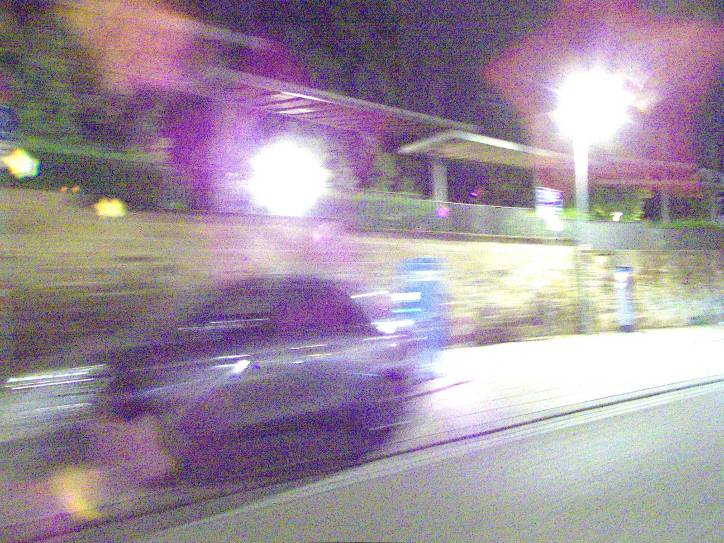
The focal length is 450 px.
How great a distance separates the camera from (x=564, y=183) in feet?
86.8

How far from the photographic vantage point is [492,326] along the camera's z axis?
10.8 meters

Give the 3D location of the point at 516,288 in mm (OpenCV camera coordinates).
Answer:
(3982, 426, 11441)

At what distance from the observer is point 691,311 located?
15.6 m

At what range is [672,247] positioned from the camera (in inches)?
610

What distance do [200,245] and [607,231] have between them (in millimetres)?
13481

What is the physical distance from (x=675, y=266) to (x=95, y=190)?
17417 millimetres

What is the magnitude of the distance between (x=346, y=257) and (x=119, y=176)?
4172 millimetres

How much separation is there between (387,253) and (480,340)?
3.09 metres

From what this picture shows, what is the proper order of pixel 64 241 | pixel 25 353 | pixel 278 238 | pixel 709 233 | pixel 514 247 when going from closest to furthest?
1. pixel 25 353
2. pixel 64 241
3. pixel 278 238
4. pixel 514 247
5. pixel 709 233

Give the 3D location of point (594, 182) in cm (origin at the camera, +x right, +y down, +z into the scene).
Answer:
(1337, -490, 2562)

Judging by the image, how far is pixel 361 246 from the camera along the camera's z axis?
885 centimetres

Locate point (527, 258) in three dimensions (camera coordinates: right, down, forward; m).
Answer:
(4.38, -0.33, 11.75)

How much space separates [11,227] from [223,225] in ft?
9.06

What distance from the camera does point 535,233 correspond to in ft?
43.1

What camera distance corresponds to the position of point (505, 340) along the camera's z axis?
10.3 metres

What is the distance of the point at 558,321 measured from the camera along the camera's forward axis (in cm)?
1221

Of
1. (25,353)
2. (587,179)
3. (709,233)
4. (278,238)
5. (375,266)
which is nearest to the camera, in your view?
(25,353)

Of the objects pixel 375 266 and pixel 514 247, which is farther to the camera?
pixel 514 247

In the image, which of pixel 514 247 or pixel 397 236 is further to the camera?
pixel 514 247

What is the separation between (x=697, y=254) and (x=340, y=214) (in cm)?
1443

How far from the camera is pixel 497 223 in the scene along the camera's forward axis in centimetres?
1246
